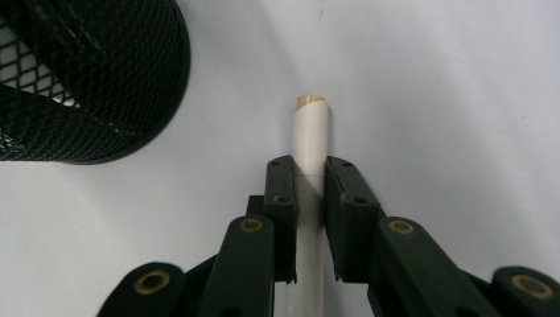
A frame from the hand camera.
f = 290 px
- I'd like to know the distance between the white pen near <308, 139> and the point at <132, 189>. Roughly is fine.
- Roughly 7 centimetres.
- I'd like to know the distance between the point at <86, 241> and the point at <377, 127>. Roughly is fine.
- Roughly 12 centimetres.
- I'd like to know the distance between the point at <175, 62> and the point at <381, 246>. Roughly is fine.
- Roughly 9 centimetres.
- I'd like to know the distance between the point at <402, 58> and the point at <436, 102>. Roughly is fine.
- Roughly 2 centimetres.
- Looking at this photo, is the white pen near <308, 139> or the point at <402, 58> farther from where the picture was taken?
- It would be the point at <402, 58>.
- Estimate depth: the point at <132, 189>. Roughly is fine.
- 11 centimetres.
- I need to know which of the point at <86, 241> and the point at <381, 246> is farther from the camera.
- The point at <86, 241>, it's more distant.
